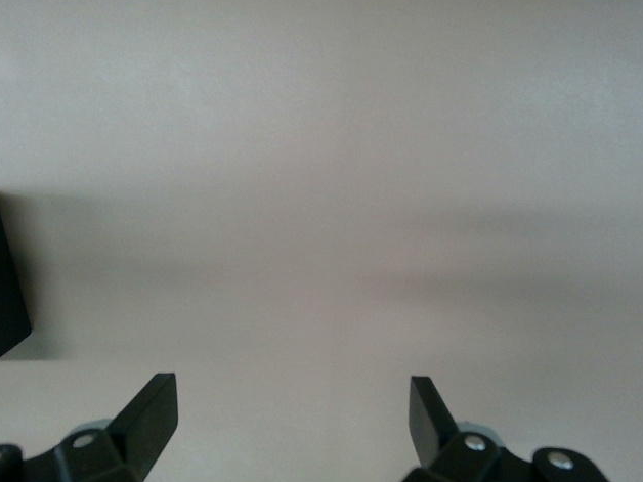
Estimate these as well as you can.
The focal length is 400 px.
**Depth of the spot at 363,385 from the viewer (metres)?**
0.576m

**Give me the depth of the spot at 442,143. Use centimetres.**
48.1cm

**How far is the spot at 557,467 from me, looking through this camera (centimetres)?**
9.2cm

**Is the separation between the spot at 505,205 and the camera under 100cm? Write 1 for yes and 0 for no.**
1

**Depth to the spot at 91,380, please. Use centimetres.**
61.2cm

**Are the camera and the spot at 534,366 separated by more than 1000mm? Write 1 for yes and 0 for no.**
0

